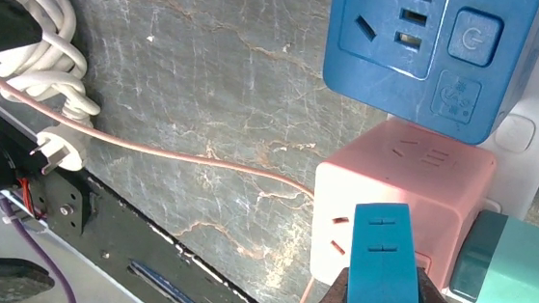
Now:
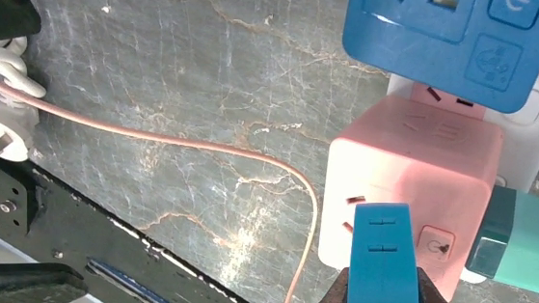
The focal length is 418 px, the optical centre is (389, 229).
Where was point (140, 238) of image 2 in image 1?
[174, 244]
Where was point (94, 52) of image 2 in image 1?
[140, 76]
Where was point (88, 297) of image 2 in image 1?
[129, 295]
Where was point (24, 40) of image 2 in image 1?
[84, 65]
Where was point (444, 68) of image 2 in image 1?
[411, 101]
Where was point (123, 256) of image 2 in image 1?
[160, 259]
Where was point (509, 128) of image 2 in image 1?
[503, 155]
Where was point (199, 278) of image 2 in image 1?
[224, 284]
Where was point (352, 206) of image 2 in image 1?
[338, 223]
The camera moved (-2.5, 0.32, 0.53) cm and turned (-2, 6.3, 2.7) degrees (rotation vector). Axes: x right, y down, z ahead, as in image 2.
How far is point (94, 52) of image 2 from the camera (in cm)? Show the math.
Same point in image 1: (140, 76)
Lens distortion: small
With the camera's turn undone = (140, 76) rotated by (2, -6.3, -2.7) degrees = (61, 61)
Disparity in x = 61 - 94 = -33 px
Pixels from centre = 61 - 389 = -328 px
Depth = (focal length · move right - pixels from centre · move ahead) / disparity = (418 · (-2.5) - (-328) · 0.53) / (-33) = (-1045 - (-173.84)) / (-33) = -871.16 / (-33) = 26.4 cm
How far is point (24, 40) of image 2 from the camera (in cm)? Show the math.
Same point in image 1: (84, 65)
Lens distortion: small
With the camera's turn undone = (84, 65) rotated by (2, -6.3, -2.7) degrees = (-7, 49)
Disparity in x = -7 - 24 = -31 px
Pixels from centre = -7 - 389 = -396 px
Depth = (focal length · move right - pixels from centre · move ahead) / disparity = (418 · (-2.5) - (-396) · 0.53) / (-31) = (-1045 - (-209.88)) / (-31) = -835.12 / (-31) = 26.9 cm
